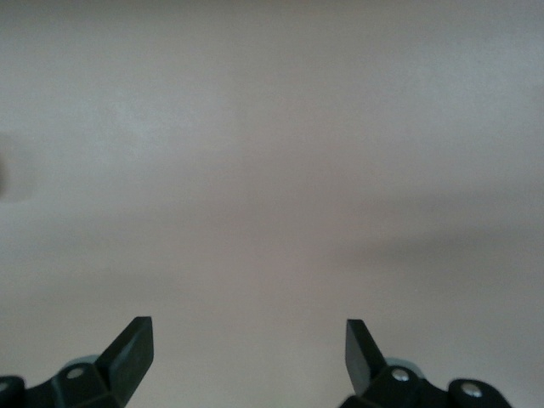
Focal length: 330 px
What is the depth value of the table seen at (247, 325)? (Unit: cm) 59.9
Using depth, how far is the spot at (337, 198) from the table seen at (247, 325)? (Unit: cm) 28.2
the depth at the spot at (166, 307)? (Unit: cm) 59.8
How far away from the viewer does the spot at (257, 129) sit? (Unit: cm) 53.5
Determine the distance from the spot at (166, 307) to the spot at (190, 268). (Unit: cm) 9.1
I'm trying to tell which is farther from the camera, the spot at (371, 367) or the spot at (337, 198). spot at (337, 198)
Depth to the spot at (51, 288), please. (Unit: cm) 60.0
